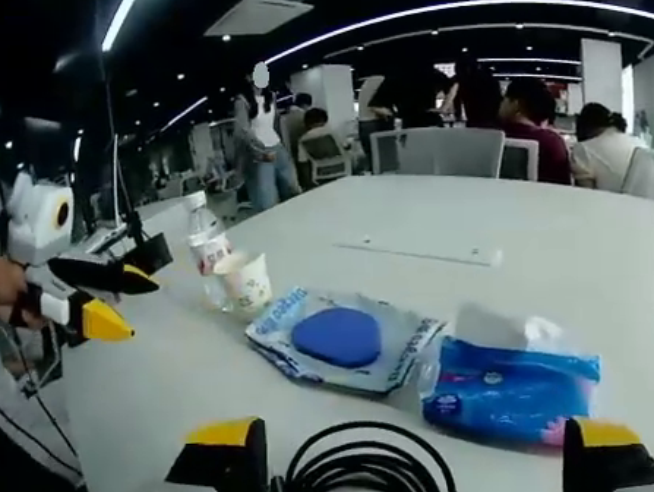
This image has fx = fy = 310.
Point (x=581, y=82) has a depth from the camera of 314 cm.
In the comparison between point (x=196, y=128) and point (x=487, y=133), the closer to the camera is point (x=487, y=133).
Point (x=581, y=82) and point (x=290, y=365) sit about 556 cm from each other.
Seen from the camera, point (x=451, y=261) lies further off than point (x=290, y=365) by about 15 cm.
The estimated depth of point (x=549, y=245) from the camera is 44 cm.
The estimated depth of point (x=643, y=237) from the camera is 38 cm.
